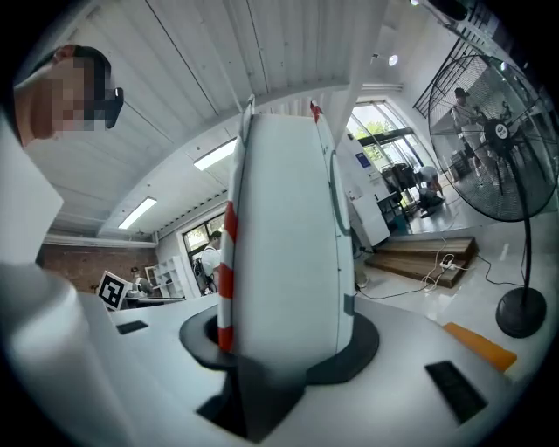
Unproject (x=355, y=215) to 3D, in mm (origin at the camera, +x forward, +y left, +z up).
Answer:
(2592, -1649, 143)

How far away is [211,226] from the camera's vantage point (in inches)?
147.91

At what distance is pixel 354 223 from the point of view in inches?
101.27

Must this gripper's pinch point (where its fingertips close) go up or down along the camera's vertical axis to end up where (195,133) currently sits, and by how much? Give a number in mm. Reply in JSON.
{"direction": "up", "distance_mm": 1234}

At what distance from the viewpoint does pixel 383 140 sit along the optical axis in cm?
346.7

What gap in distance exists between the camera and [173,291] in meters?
3.087

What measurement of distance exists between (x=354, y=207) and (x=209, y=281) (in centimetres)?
297.6

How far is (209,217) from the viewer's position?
3.592 m

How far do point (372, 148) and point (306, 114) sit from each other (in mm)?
3029

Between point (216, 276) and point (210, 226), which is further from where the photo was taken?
point (210, 226)

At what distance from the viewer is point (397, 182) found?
2.703 metres

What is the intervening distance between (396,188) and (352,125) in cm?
269.9

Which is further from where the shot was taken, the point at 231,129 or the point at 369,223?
the point at 369,223

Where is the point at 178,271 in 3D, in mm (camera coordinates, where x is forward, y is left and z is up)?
(3079, 2816, -1412)

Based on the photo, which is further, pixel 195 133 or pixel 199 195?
pixel 199 195

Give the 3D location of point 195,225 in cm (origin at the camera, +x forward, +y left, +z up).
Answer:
(364.1, 253.6, -11.5)

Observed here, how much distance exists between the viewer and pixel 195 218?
11.052 ft

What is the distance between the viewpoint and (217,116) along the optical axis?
4.537ft

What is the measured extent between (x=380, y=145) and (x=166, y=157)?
18.588 ft

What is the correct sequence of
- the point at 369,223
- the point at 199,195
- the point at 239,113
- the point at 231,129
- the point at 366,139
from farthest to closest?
the point at 366,139
the point at 199,195
the point at 369,223
the point at 231,129
the point at 239,113

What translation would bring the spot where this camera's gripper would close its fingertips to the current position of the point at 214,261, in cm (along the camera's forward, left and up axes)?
(149.6, 83.6, -46.8)

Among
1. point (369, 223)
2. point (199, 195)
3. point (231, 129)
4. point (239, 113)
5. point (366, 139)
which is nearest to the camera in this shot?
point (239, 113)

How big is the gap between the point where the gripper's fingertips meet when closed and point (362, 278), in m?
2.260

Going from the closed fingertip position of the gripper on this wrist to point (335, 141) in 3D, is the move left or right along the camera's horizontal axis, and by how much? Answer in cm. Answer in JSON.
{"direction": "right", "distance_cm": 132.9}

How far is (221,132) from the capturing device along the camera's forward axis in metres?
1.680

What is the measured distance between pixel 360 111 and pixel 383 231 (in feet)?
15.656

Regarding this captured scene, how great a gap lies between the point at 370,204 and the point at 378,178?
125.4 centimetres
